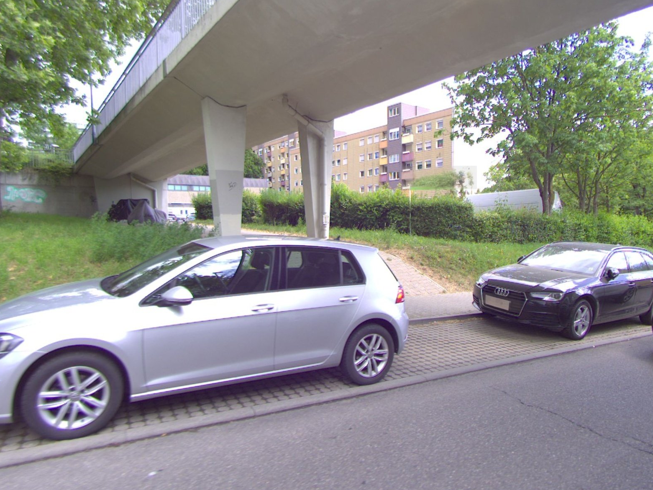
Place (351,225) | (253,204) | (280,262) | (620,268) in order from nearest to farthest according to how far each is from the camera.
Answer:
(280,262)
(620,268)
(351,225)
(253,204)

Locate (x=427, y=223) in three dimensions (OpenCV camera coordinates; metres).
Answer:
(3.59, -0.72, 14.51)

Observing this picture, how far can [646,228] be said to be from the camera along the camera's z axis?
2357 centimetres

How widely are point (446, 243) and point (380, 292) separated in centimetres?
894

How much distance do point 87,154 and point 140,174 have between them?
579 cm

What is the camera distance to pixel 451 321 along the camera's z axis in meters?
7.23

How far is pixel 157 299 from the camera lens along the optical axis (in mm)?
3286

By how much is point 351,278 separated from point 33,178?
1096 inches

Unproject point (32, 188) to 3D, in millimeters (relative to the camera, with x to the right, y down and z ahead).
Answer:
(-17781, -3311, 25250)

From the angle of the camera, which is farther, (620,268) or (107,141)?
(107,141)

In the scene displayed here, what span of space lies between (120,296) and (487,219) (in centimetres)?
1341

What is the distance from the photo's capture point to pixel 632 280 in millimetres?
7266

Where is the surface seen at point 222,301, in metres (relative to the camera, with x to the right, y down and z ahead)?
(-0.88, 0.46, 3.52)

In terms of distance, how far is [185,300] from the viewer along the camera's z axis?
3.27 meters

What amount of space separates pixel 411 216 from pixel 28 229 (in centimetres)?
1144

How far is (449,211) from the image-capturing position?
14.2m

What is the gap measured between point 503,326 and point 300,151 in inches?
309

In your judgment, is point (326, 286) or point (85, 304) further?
point (326, 286)

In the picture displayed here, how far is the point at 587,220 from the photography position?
19025 millimetres

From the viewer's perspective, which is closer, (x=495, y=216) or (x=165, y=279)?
(x=165, y=279)

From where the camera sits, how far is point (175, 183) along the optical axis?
2720 inches

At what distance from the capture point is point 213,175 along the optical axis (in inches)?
419

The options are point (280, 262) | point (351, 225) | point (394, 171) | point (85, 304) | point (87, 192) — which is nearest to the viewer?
point (85, 304)
